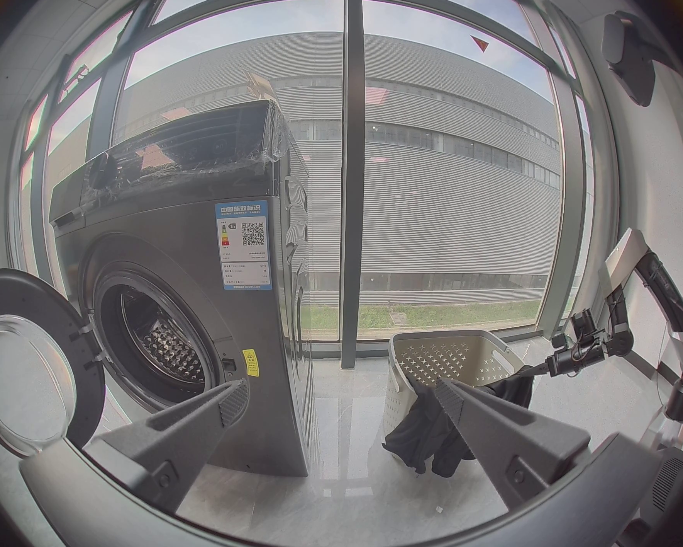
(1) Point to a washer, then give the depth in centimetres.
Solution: (199, 239), 22.3 cm
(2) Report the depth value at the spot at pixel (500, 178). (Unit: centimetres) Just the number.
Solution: 85.4
